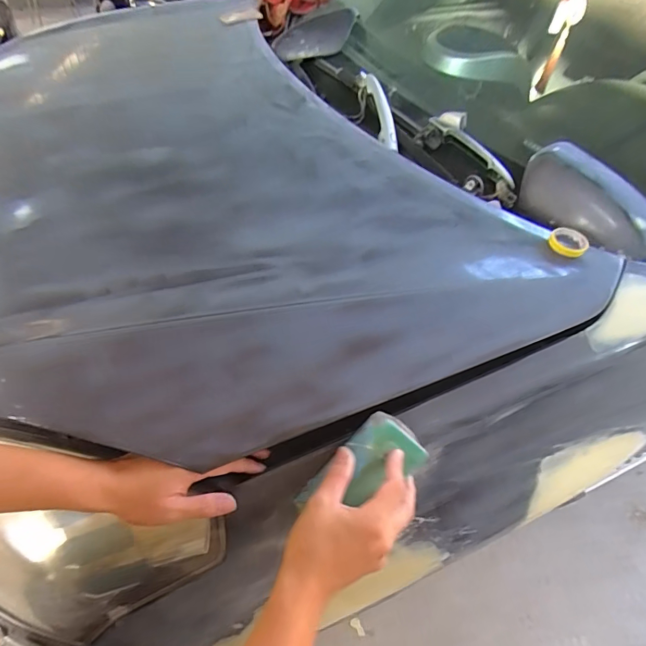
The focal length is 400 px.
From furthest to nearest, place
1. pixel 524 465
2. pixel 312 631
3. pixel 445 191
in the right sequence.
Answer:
pixel 445 191
pixel 524 465
pixel 312 631

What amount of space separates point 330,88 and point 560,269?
0.677 meters

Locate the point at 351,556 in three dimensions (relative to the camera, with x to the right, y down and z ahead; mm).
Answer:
(25, 198, 343)

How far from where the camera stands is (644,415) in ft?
2.040

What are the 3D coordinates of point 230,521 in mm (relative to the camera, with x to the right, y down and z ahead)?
(-101, 217, 440)

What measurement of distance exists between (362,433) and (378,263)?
0.218 metres

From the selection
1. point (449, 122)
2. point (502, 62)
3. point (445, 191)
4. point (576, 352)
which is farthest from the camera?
point (502, 62)

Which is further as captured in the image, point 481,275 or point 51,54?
point 51,54

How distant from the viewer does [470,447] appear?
19.38 inches

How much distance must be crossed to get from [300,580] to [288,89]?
0.816 meters

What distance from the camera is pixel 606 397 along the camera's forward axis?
0.551 meters

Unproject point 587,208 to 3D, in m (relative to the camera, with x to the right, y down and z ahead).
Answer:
(0.382, -0.166, 0.582)

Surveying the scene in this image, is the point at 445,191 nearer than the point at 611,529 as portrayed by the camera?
Yes

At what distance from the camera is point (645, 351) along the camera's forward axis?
515mm

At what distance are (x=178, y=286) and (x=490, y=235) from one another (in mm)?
424

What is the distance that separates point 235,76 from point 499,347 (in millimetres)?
841

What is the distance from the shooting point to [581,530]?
50.45 inches

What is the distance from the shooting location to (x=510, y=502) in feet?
1.843

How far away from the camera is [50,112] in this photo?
0.762 metres

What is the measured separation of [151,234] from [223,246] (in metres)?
0.097

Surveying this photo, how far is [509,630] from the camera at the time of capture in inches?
44.53

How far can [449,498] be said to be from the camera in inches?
20.82
